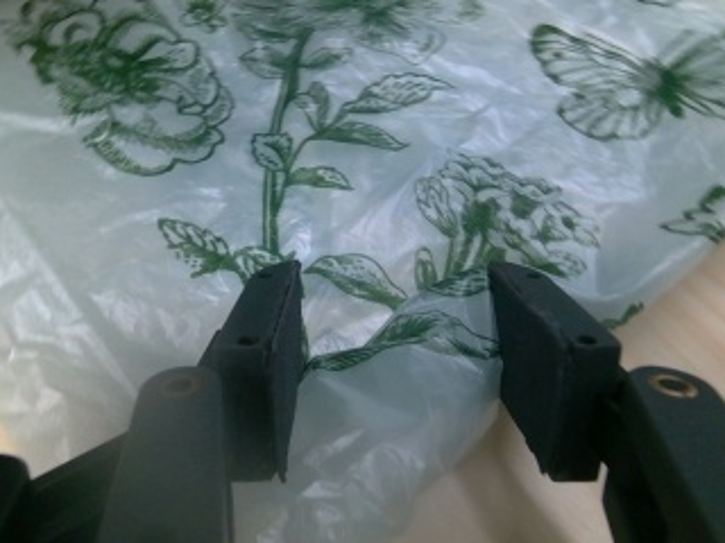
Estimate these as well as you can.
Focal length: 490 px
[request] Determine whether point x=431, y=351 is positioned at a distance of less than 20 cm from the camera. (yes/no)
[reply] yes
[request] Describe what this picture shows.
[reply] Two dark gripper jaws are spread apart in front of a translucent plastic bag printed with green flowers, leaves and a butterfly, lying on a pale wood-like surface.
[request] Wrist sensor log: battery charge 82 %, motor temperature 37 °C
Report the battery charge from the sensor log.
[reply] The battery charge is 82 %.
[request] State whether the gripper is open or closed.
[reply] The gripper is open.
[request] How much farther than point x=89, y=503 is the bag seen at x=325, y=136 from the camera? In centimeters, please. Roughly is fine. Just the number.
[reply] 7
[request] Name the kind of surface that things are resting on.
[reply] A light, wood-like surface
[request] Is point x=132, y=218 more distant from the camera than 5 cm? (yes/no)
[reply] yes
